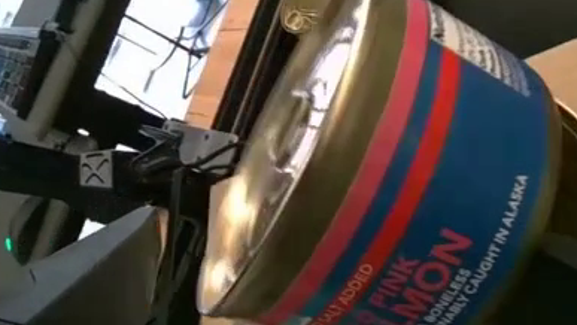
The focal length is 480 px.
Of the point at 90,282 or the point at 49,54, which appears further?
the point at 49,54

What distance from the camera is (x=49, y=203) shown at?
0.801m

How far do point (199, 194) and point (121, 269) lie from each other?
1.641ft

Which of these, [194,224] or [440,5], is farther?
[194,224]

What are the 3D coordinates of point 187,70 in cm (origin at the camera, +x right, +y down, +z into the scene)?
(-52.6, -47.6, 247.3)

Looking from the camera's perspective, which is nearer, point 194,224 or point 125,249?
point 125,249

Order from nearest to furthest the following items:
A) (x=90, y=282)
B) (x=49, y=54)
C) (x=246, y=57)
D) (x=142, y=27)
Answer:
(x=90, y=282) → (x=246, y=57) → (x=49, y=54) → (x=142, y=27)

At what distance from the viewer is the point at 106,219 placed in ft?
1.602

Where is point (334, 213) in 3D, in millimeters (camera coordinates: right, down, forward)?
(7, 8, 74)

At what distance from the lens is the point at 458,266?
0.253 feet

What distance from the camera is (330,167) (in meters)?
0.072

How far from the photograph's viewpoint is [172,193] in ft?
1.740

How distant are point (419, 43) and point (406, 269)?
35 millimetres

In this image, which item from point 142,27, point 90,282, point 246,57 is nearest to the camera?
point 90,282

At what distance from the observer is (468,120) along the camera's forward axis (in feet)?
0.246

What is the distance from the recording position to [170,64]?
2.600 meters

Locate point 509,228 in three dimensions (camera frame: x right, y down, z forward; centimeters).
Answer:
(3.4, 1.0, 7.7)

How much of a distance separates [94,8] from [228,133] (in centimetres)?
34.2

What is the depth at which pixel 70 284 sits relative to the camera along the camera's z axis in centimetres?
6.8

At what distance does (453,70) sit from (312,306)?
0.045 meters

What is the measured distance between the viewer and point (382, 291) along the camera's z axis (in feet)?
0.256
